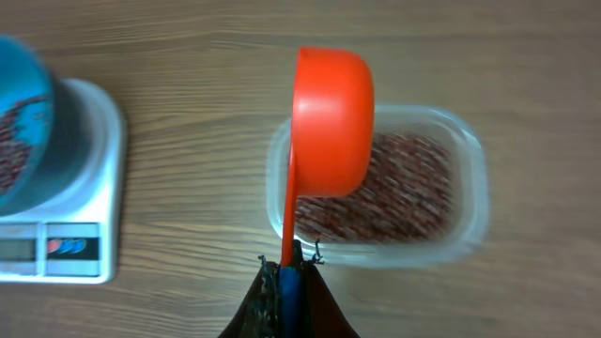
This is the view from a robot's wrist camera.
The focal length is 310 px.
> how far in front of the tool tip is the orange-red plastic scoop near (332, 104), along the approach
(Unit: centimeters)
2.9
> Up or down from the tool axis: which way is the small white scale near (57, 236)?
down
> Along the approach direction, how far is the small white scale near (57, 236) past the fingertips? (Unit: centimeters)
18.4
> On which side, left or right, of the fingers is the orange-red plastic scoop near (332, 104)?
right
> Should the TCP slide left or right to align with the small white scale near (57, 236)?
left
